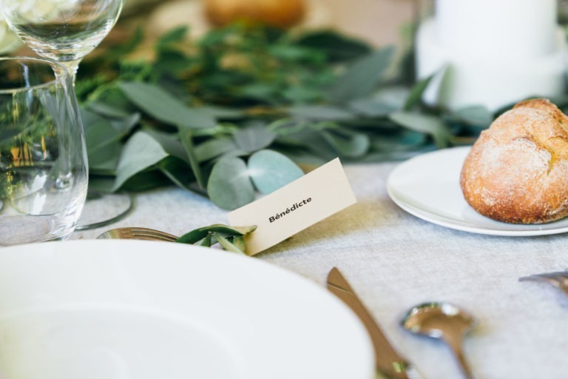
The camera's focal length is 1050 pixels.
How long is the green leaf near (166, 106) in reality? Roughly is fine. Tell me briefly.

It's about 3 inches long.

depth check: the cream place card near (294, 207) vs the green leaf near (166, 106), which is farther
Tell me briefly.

the green leaf

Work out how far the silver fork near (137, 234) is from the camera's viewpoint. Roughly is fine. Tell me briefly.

It's about 27 inches away.

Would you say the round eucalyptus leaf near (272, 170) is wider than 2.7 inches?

no

